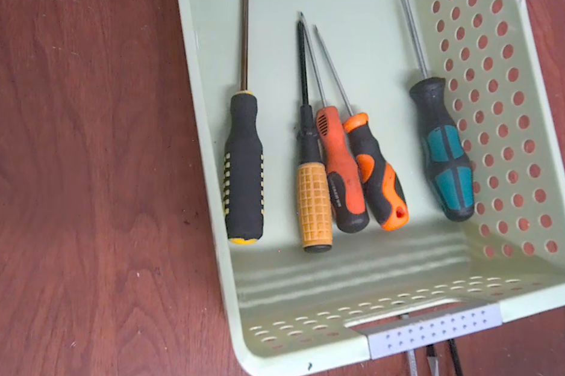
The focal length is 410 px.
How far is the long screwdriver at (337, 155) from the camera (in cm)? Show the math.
True span ≈ 12.5 cm
Endpoints: (315, 58), (355, 232)
Span in the image = √((355 - 315)² + (232 - 58)²) = 179 px
Distance = focal length × true span / span in the image = 410 × 12.5 / 179 = 28.6 cm
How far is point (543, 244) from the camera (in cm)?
25.1
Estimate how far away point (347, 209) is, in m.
0.27
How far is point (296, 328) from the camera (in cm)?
23.0
